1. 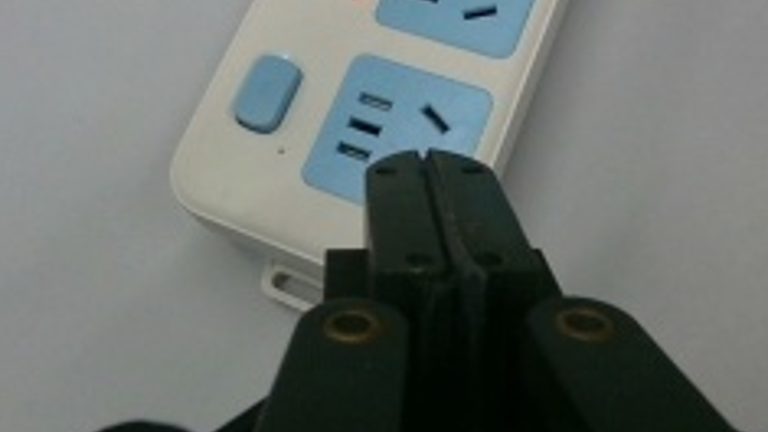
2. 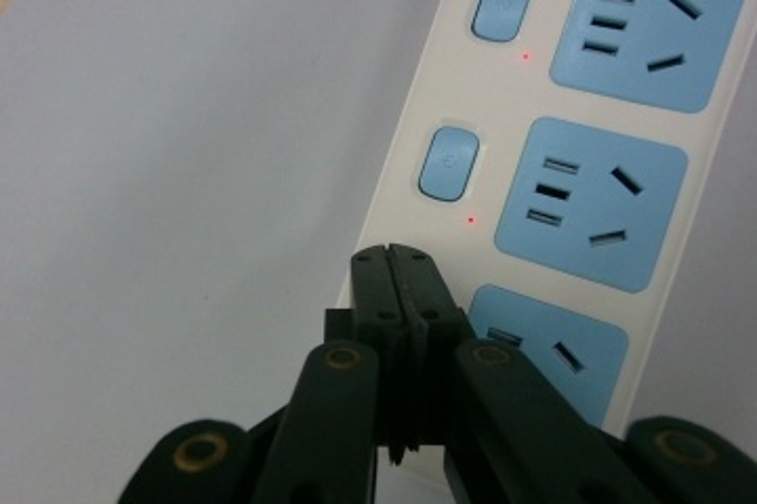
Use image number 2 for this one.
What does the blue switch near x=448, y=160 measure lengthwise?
1.8 centimeters
